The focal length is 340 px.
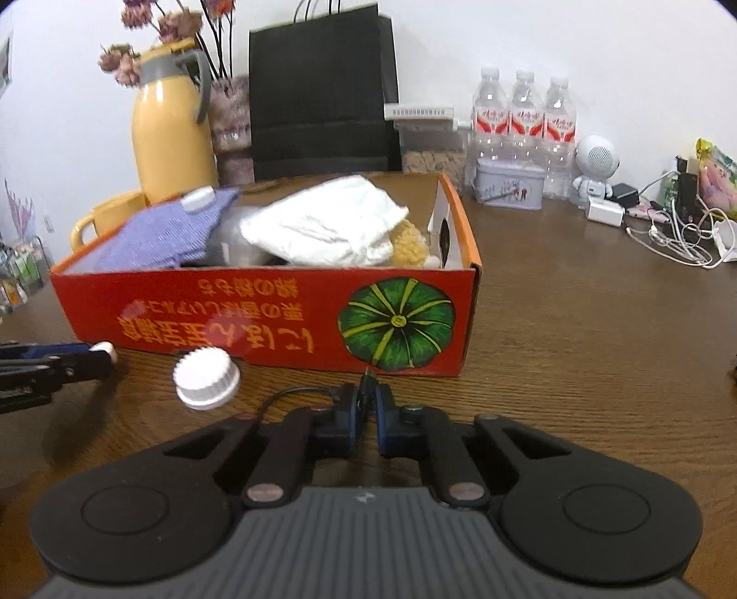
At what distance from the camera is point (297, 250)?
198mm

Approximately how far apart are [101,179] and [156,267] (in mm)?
1019

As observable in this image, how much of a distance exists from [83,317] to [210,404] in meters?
0.157

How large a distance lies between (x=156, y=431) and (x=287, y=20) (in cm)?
72.3

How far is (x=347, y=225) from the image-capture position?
21.1 cm

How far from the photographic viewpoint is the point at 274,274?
0.537ft

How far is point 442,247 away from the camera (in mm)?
274

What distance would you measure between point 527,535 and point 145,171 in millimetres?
608

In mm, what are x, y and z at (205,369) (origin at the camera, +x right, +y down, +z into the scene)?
(-95, 36, 183)

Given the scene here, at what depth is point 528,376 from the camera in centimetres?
18.9

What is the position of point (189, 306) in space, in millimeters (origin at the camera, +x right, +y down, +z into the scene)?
(-105, -1, 184)

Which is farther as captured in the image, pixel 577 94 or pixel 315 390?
pixel 577 94

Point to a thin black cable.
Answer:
[298, 389]

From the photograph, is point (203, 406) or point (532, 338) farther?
point (532, 338)

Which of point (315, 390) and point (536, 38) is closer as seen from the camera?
point (315, 390)

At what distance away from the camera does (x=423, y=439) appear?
0.084 m

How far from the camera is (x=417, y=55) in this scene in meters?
0.492

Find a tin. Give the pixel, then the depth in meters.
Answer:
(509, 184), 0.457 meters

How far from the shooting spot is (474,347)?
214mm
